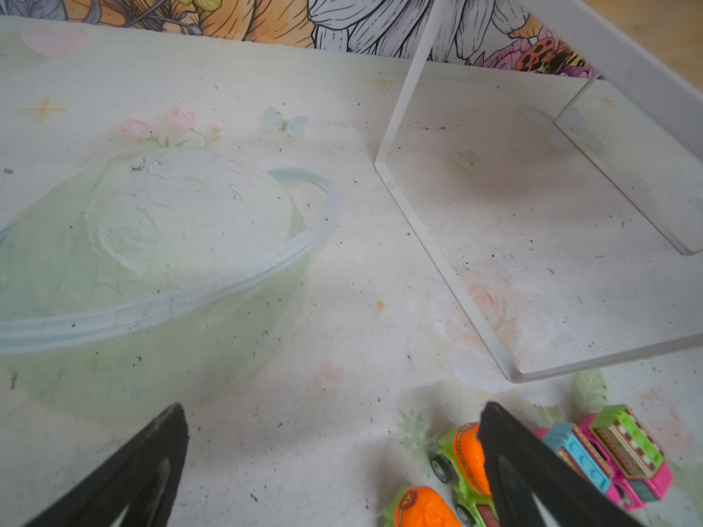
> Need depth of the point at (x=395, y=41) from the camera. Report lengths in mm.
Maybe 396 millimetres.
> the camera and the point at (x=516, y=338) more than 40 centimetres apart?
Nope.
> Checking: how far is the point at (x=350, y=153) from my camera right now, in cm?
Around 28.6 centimetres.
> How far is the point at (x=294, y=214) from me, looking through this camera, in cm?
Estimated at 24.0 centimetres.
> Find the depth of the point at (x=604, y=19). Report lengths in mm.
Looks like 117 millimetres.
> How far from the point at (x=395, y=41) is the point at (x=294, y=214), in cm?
Approximately 30.7 centimetres.
